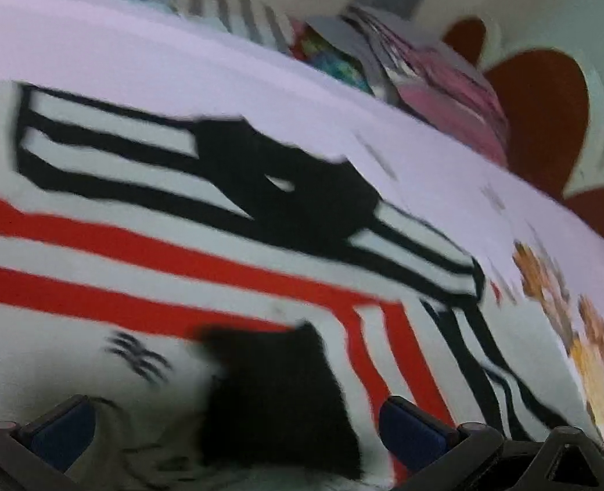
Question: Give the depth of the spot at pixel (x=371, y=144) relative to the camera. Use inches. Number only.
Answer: 17.1

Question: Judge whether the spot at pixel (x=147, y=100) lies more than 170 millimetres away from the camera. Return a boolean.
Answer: true

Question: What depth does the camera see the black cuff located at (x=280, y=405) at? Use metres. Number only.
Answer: 0.195

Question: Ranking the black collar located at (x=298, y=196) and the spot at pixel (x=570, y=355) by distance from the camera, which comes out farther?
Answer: spot at pixel (x=570, y=355)

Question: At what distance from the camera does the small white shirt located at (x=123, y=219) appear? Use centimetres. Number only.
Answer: 21.2

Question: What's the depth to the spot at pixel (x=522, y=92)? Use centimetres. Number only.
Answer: 136.9

